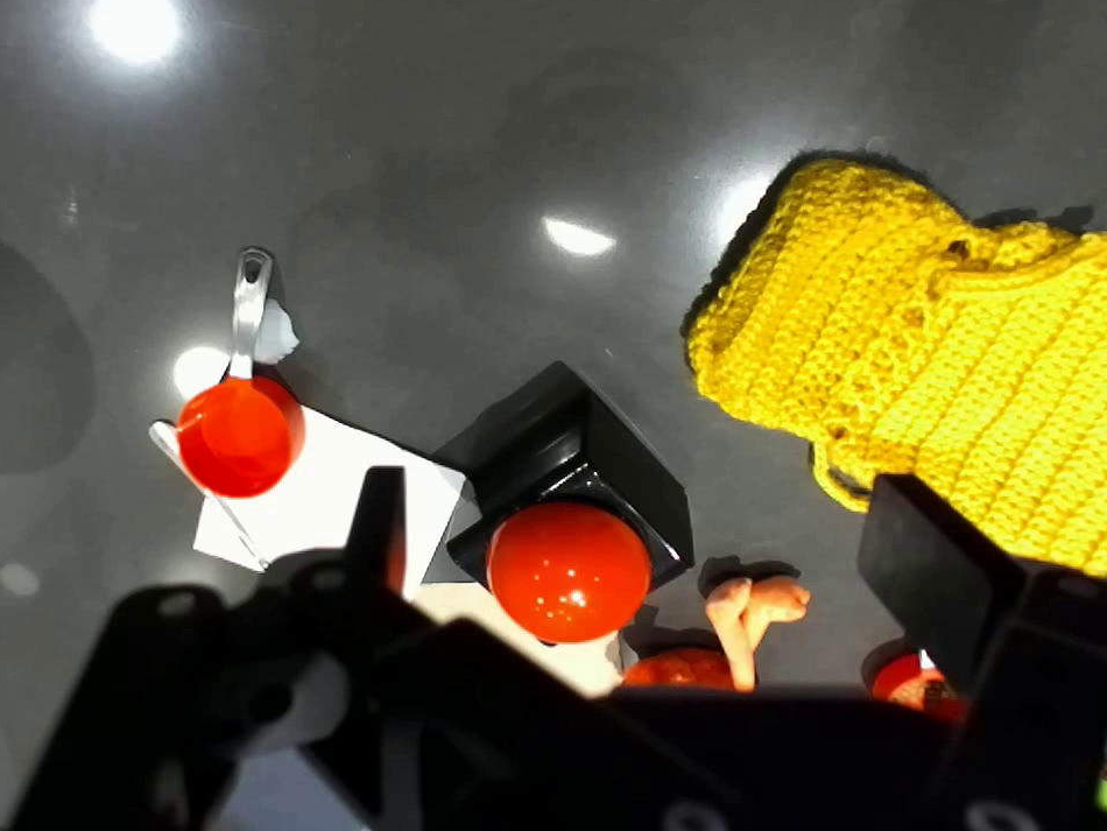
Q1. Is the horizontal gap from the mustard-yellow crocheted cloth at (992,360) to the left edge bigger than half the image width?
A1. yes

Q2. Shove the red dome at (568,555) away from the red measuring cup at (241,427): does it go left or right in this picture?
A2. right

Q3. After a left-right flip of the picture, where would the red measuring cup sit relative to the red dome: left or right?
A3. right

